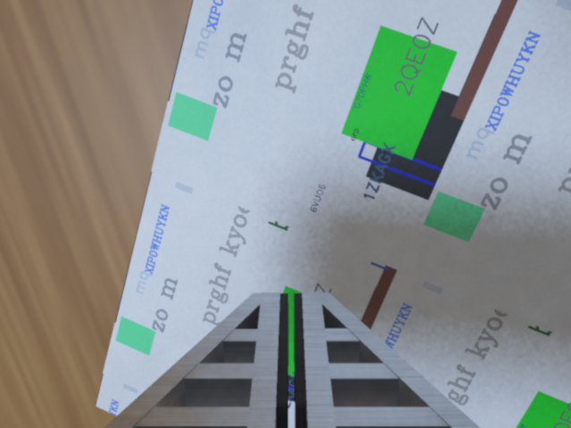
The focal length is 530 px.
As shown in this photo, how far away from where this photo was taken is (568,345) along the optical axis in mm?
121

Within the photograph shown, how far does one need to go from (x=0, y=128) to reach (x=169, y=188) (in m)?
0.049

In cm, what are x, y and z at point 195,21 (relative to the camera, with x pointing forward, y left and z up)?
(12.0, 2.0, 4.3)

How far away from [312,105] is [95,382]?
0.342 feet

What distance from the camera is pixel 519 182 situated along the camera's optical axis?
0.372ft

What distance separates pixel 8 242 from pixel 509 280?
0.435 ft

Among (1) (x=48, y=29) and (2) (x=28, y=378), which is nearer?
(1) (x=48, y=29)

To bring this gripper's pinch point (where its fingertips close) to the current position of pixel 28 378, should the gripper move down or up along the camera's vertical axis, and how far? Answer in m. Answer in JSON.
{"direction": "down", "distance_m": 0.032}

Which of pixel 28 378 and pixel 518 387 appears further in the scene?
pixel 28 378

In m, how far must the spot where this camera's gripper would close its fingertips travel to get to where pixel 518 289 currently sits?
0.055

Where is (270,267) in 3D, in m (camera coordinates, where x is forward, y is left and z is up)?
(0.133, 0.004, -0.013)

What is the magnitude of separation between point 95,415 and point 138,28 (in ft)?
0.372

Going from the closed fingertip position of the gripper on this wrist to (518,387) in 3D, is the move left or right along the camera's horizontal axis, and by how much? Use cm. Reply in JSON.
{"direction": "right", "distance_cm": 5.4}

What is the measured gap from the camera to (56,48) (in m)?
0.130

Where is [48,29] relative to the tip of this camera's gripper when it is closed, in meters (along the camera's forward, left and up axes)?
(0.028, 0.059, 0.064)

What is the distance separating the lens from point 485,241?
0.119 m

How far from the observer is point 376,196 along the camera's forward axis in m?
0.122

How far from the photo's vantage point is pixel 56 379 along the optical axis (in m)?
0.161

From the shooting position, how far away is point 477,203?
0.117 meters

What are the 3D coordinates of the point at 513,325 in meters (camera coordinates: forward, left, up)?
(0.123, -0.053, -0.026)

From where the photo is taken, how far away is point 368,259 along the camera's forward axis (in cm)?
12.7

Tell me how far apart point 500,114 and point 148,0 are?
0.082 meters

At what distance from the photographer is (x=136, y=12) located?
12.3cm
